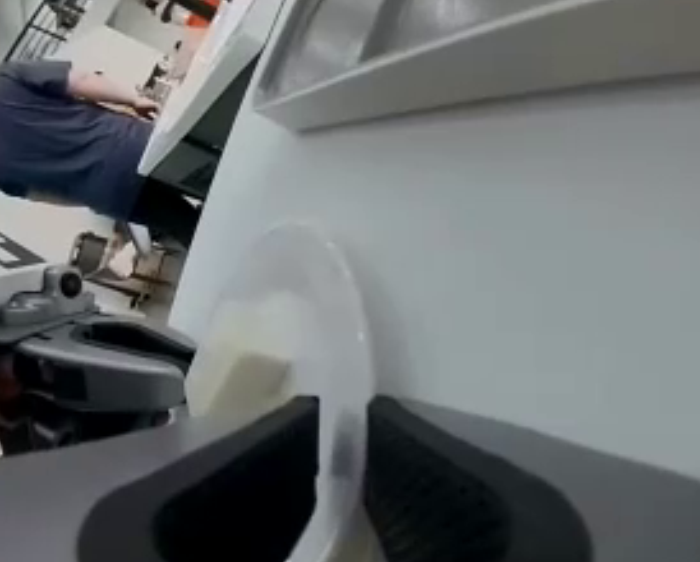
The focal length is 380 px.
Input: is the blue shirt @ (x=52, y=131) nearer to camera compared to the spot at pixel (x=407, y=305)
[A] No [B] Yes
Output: A
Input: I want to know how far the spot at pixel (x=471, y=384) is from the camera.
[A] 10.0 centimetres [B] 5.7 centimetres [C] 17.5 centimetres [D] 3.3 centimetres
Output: A
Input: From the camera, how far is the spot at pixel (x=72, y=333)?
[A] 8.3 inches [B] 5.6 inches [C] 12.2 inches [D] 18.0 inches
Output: A
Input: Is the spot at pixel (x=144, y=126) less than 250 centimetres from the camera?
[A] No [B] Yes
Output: B
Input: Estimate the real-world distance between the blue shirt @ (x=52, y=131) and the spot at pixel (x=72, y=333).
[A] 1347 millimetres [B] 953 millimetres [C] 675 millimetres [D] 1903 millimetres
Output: A
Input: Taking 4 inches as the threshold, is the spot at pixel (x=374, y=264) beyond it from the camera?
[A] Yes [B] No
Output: A
